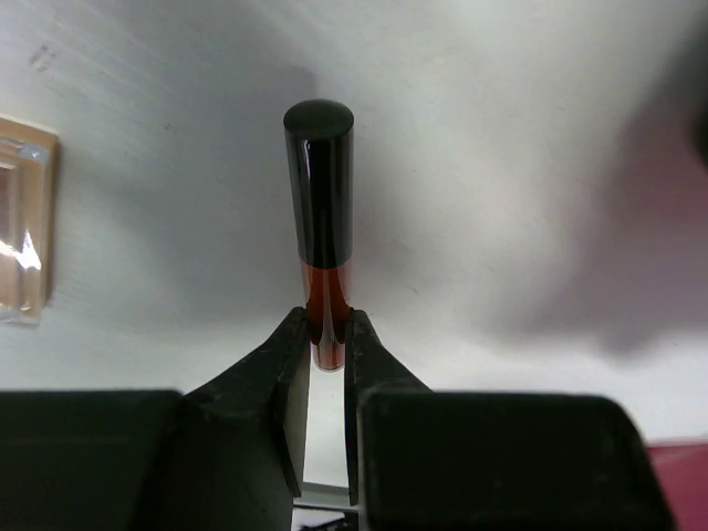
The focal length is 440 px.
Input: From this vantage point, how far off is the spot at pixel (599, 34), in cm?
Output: 9.7cm
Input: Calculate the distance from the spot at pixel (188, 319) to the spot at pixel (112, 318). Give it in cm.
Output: 2.6cm
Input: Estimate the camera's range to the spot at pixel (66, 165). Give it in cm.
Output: 10.5cm
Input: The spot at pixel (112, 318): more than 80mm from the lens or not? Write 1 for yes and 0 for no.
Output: 1
